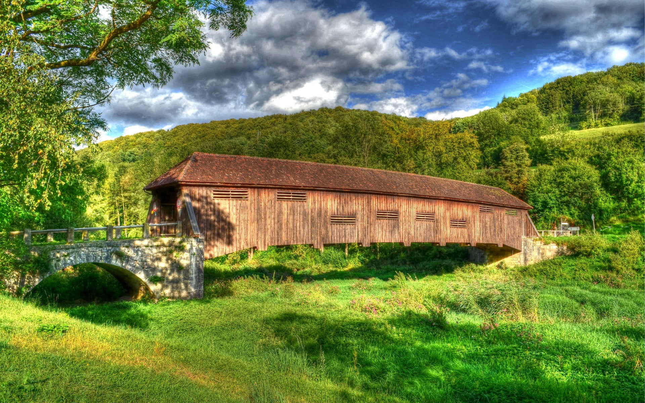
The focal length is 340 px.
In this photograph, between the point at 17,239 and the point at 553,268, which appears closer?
the point at 17,239

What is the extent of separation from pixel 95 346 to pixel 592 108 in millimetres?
64739

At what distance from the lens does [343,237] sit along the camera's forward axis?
15.3m

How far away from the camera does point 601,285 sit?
57.2ft

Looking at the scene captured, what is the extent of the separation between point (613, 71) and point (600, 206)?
46123 mm

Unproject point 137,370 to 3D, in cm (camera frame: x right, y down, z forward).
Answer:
(-281, 258, 522)

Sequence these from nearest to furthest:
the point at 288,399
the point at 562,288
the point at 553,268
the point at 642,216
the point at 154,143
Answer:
the point at 288,399, the point at 562,288, the point at 553,268, the point at 642,216, the point at 154,143

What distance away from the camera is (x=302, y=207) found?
47.0ft

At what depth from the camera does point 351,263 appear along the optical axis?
26.8 metres

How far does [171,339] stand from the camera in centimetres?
841

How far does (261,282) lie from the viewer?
51.2 ft

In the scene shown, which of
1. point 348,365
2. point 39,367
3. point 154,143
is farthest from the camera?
point 154,143

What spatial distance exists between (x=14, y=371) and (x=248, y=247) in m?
8.89

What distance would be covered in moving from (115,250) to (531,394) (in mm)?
11427

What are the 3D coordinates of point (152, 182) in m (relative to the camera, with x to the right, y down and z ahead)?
(-7.15, -0.80, 14.45)

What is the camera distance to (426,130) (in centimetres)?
3538

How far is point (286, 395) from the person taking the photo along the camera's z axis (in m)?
5.78

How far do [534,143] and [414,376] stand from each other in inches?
1572

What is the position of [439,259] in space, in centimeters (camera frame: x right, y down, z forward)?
(865, 428, 2536)

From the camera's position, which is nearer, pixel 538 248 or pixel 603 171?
pixel 538 248

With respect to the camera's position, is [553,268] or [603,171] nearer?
[553,268]

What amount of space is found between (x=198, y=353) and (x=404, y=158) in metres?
30.5

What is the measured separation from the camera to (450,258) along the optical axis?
83.7 feet
